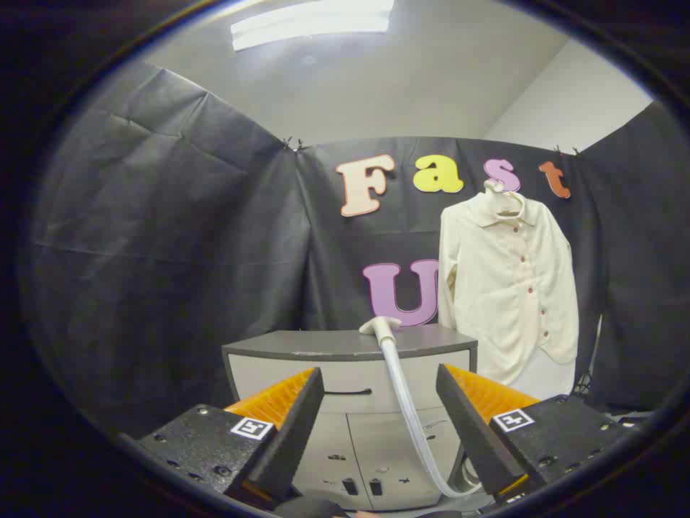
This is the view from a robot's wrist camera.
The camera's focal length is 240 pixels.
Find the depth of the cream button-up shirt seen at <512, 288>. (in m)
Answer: 0.49
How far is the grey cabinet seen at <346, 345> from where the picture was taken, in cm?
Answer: 47
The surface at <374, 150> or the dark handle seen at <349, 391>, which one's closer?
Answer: dark handle seen at <349, 391>
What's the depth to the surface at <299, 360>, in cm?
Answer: 41
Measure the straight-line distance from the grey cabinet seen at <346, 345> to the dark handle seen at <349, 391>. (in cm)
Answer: 12
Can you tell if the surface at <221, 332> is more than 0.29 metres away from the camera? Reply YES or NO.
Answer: YES
